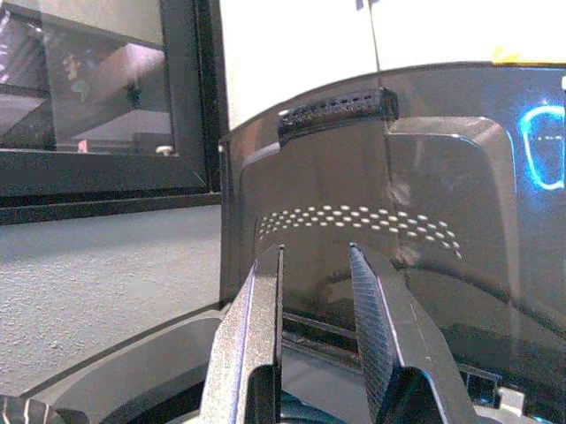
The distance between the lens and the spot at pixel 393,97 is 0.357 metres.
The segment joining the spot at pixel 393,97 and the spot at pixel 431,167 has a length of 0.081 metres.
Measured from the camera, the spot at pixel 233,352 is 0.071 metres away.
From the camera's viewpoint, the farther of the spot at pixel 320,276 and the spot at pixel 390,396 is the spot at pixel 320,276.
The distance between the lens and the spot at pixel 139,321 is 0.632 metres.
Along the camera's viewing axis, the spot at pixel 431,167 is 0.334 metres out.
